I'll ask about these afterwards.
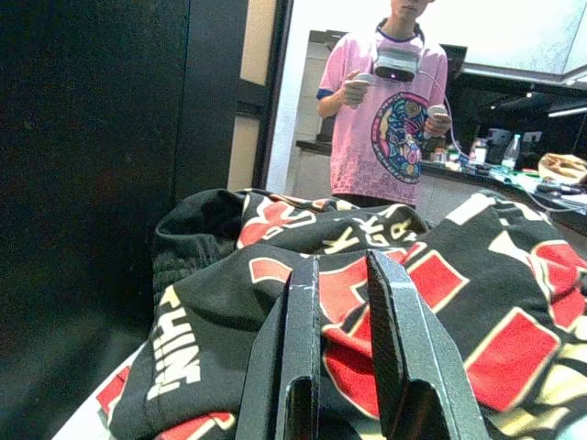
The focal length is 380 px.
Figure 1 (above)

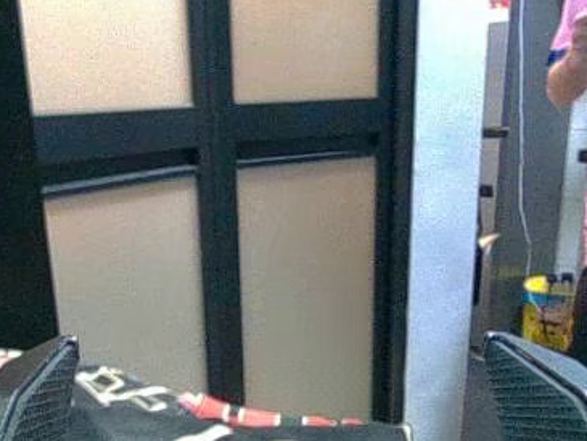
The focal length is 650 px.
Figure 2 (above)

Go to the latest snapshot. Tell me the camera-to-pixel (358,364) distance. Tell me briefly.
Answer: It's about 106.1 centimeters away.
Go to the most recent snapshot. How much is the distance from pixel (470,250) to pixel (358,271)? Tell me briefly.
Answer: It's about 23.1 centimeters.
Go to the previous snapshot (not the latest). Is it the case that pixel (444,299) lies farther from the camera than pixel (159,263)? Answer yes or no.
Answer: no
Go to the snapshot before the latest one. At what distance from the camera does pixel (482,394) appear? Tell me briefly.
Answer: 12.3 centimeters from the camera.
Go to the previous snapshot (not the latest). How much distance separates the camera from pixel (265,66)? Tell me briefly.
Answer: Its depth is about 96.1 centimeters.
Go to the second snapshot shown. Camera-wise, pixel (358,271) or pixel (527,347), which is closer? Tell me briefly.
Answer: The nearer one is pixel (527,347).
